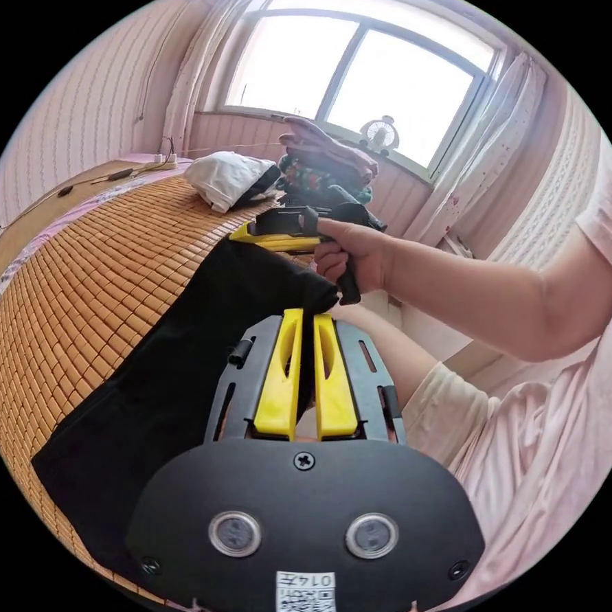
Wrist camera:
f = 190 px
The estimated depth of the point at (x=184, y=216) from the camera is 51 cm.
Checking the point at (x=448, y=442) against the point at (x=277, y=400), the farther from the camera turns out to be the point at (x=448, y=442).
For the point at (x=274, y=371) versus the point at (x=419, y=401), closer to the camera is the point at (x=274, y=371).
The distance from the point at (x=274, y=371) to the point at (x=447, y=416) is 23 cm.
